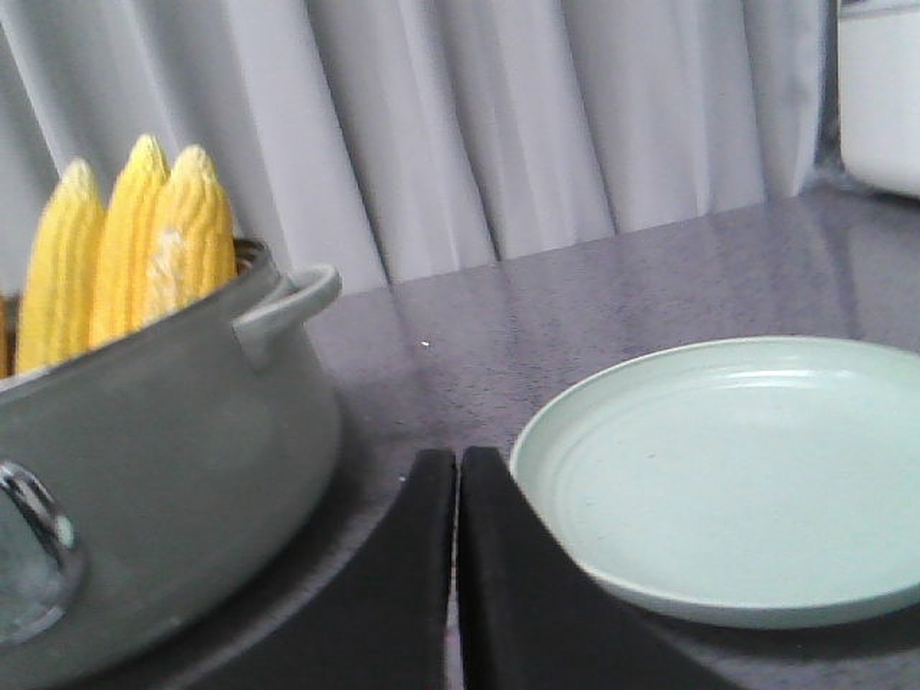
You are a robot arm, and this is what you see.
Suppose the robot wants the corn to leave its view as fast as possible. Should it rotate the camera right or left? right
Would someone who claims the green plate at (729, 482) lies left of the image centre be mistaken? yes
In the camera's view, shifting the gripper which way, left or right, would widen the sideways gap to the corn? right
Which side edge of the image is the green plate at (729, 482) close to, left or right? right
